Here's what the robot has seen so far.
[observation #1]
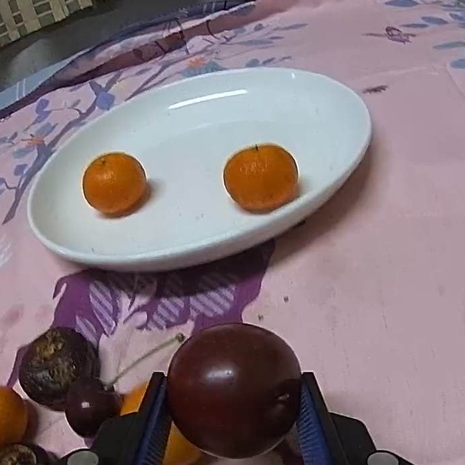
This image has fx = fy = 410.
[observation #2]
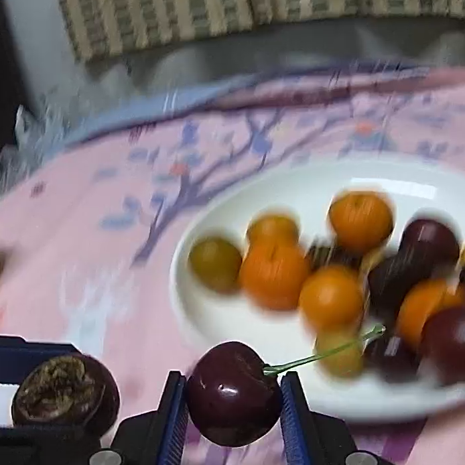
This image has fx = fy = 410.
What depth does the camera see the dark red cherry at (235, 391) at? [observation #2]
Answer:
10.8 cm
